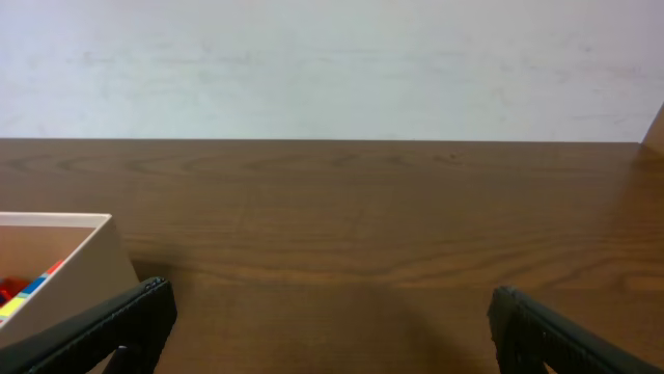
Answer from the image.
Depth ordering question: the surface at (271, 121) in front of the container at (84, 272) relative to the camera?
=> No.
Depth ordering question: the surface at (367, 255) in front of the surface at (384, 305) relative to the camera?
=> No.
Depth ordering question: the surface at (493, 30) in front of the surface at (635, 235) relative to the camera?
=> No.
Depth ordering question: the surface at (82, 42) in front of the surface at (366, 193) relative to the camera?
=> No.
